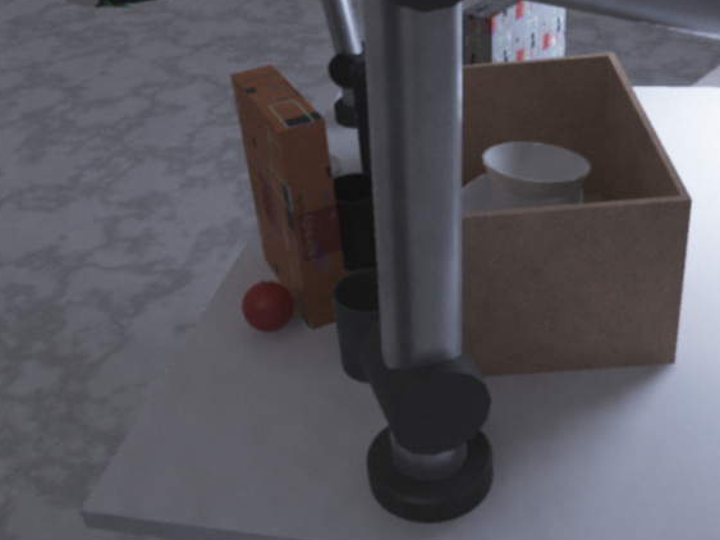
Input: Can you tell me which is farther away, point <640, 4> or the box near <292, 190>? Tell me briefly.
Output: That's the box near <292, 190>.
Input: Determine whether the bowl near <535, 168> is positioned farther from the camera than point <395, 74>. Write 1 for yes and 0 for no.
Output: 1
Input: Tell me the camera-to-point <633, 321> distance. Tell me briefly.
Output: 1091 millimetres from the camera.
